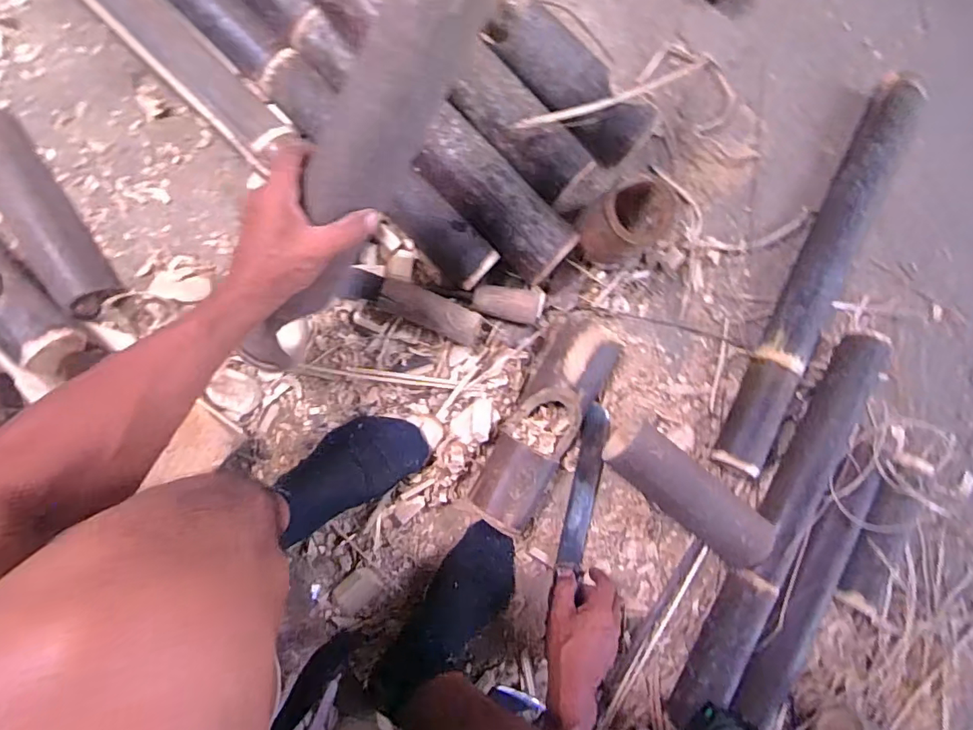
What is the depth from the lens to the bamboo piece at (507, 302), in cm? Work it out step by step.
Edge pixels: (471, 301), (544, 306)
Actual size across the line of sight ≈ 9.3 cm
Apparent size = √((544 - 471)² + (306 - 301)²) = 73 px
Focal length ≈ 510 px
Distance = focal length × actual size / apparent size = 510 × 9.3 / 73 = 65.0 cm
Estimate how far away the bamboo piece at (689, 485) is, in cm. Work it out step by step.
Edge pixels: (610, 430), (767, 557)
Actual size across the line of sight ≈ 25.6 cm
Apparent size = √((767 - 610)² + (557 - 430)²) = 202 px
Distance = focal length × actual size / apparent size = 510 × 25.6 / 202 = 64.6 cm
